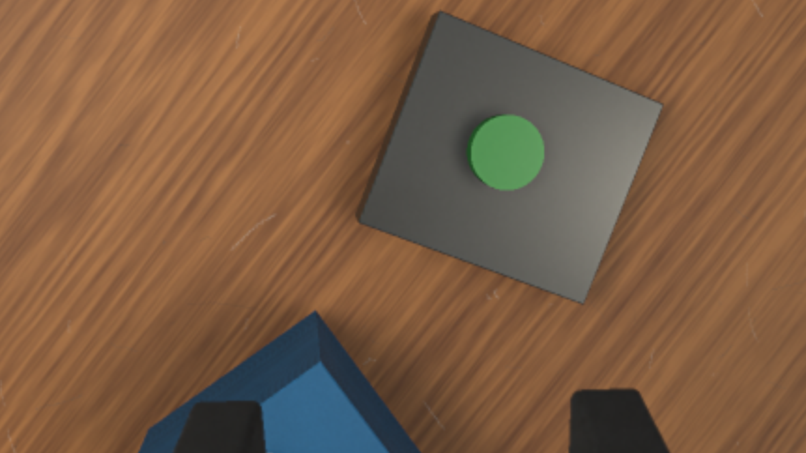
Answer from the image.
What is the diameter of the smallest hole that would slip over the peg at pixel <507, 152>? Approximately 2.6 cm.
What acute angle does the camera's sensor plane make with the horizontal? Approximately 12°.
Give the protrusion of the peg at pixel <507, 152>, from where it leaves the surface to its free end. Approximately 0.7 cm.
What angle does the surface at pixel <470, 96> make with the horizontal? Approximately 0°.
